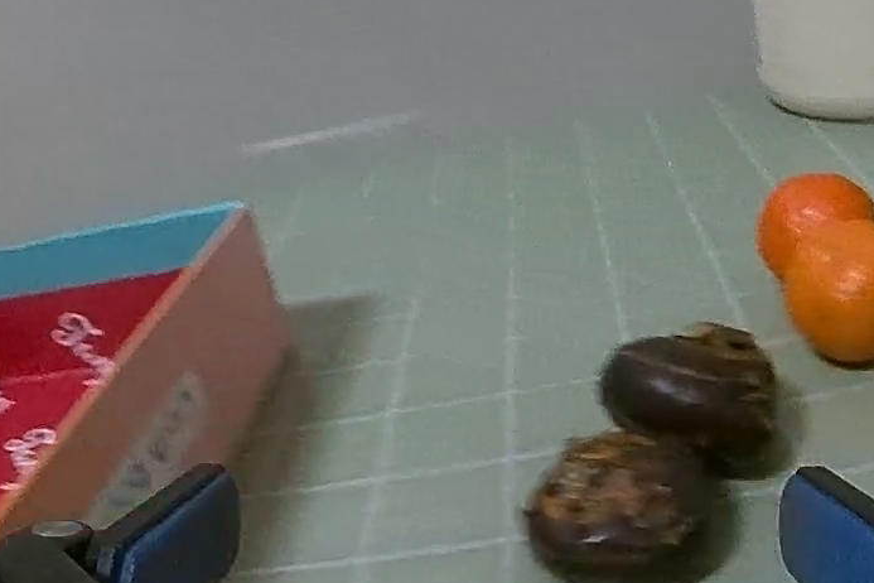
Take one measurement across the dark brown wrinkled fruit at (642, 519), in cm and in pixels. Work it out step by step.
Physical size ≈ 4.0 cm
Endpoints: (531, 497), (708, 533)
Size in the image = sqrt((708 - 531)^2 + (533 - 497)^2) = 181 px
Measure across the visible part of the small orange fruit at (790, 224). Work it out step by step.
Physical size ≈ 3.8 cm
Endpoints: (756, 246), (855, 184)
Size in the image = sqrt((855 - 756)^2 + (246 - 184)^2) = 117 px
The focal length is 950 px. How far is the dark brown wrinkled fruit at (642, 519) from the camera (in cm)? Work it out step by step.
Depth = focal length * physical size / size in the image = 950 * 4.0 / 181 = 21.0 cm
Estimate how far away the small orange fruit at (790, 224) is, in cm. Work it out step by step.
Depth = focal length * physical size / size in the image = 950 * 3.8 / 117 = 30.9 cm
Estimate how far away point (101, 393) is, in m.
0.22
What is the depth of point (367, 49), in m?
0.57
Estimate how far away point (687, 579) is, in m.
0.20
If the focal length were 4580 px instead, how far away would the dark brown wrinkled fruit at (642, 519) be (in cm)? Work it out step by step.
Depth = focal length * physical size / size in the image = 4580 * 4.0 / 181 = 101.2 cm
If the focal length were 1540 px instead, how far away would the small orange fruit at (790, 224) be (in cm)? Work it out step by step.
Depth = focal length * physical size / size in the image = 1540 * 3.8 / 117 = 50.0 cm
